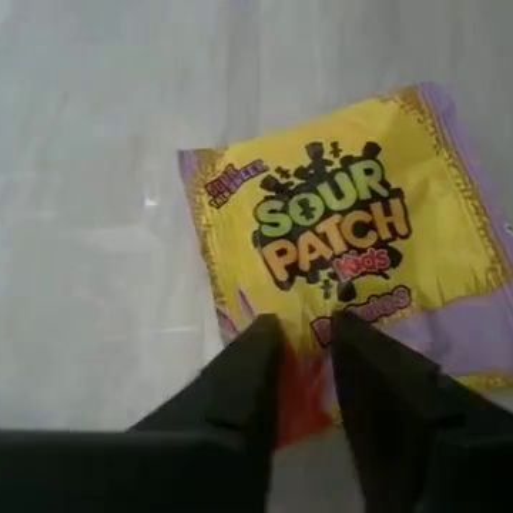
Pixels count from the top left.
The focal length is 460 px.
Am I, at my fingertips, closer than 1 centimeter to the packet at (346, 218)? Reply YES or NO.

NO.

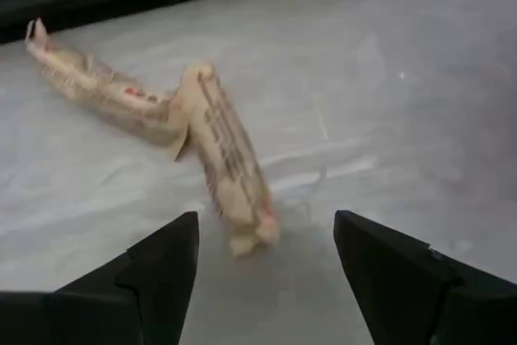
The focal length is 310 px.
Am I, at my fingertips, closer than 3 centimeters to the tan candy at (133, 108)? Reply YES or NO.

NO.

